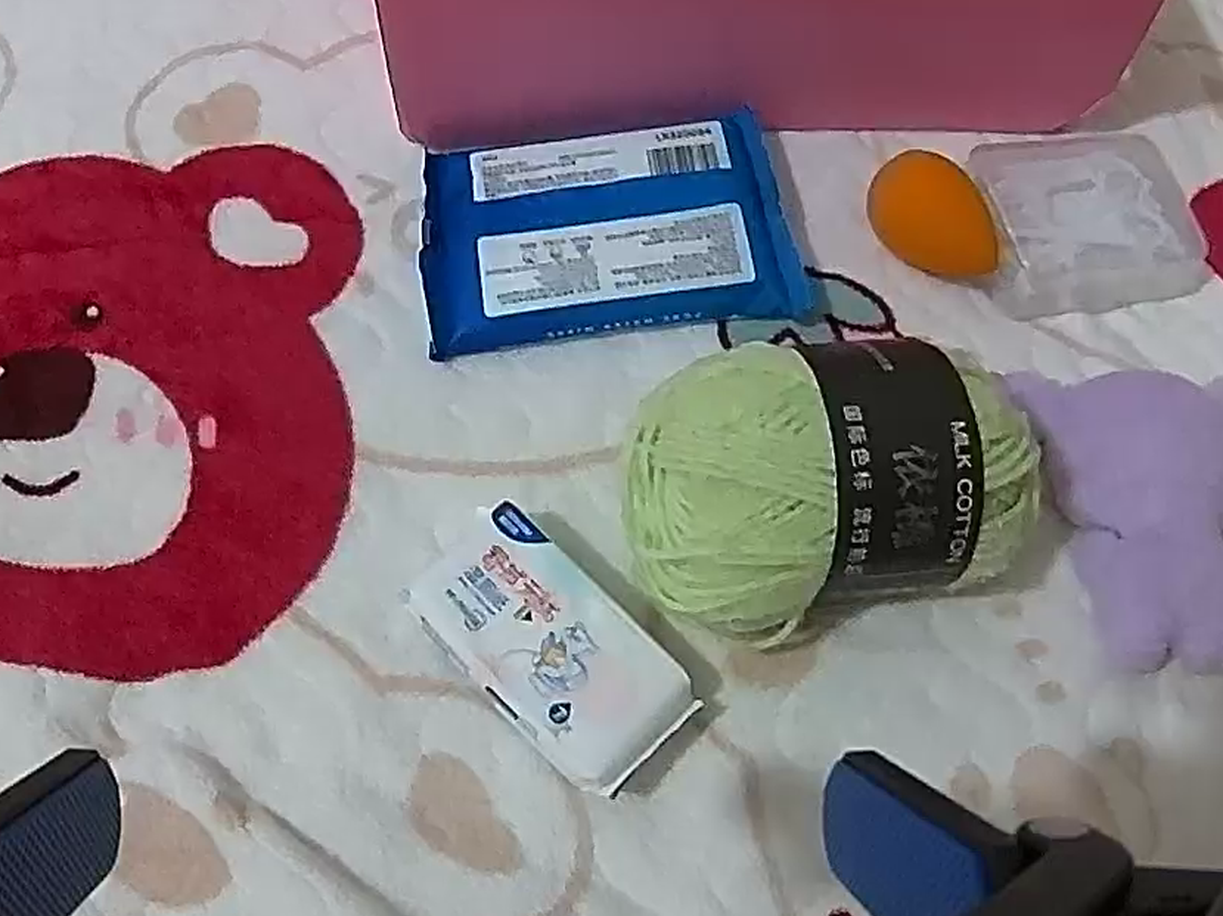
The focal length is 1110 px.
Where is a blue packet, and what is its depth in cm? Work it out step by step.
Position in the image: (658, 223)
Endpoints: (419, 258), (782, 213)
Apparent size = sqrt((782 - 419)**2 + (258 - 213)**2) = 366 px
Actual size ~ 12.9 cm
Distance from the camera = focal length * actual size / apparent size = 1110 * 12.9 / 366 = 39.1 cm
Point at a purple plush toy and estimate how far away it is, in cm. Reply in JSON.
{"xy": [1142, 456], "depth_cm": 30.2}
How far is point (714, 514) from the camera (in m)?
0.281
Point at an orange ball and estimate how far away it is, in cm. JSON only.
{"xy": [930, 210], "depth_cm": 34.8}
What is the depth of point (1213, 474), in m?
0.296
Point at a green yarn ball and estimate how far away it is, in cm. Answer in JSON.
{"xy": [732, 450], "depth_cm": 27.8}
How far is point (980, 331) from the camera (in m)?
0.360
